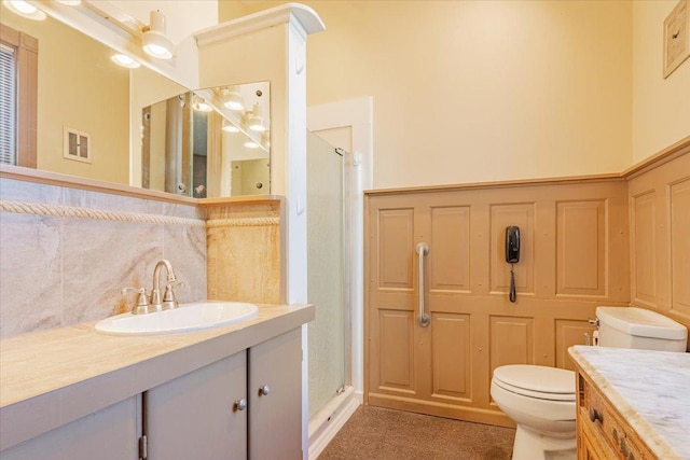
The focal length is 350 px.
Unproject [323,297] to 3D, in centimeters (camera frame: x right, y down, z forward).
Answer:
(-12, 40, 208)

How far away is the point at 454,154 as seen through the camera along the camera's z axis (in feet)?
7.52

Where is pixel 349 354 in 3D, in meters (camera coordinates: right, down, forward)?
(0.03, 0.86, 2.40)

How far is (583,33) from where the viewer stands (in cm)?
205

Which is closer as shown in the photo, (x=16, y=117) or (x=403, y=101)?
(x=16, y=117)

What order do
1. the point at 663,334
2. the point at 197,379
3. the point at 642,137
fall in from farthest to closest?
the point at 642,137
the point at 663,334
the point at 197,379

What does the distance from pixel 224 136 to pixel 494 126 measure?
1.63m

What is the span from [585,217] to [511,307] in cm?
67

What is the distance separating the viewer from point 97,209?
1145mm

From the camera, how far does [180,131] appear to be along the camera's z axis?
1.54 meters

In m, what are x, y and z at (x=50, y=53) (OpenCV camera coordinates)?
(-0.88, -0.53, 1.05)

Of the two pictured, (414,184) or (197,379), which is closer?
(197,379)

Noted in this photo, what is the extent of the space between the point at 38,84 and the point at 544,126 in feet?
7.78

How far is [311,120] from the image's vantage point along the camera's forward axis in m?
2.60

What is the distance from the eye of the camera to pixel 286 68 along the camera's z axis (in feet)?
4.99

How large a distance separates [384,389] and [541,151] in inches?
71.6

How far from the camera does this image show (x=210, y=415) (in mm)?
928

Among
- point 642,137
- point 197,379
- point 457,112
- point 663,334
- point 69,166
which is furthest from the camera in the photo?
point 457,112

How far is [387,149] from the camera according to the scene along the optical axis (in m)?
2.44

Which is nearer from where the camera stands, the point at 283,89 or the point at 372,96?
the point at 283,89

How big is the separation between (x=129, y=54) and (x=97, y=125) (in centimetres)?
34

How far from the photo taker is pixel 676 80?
1.52 m

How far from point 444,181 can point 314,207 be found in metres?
0.90
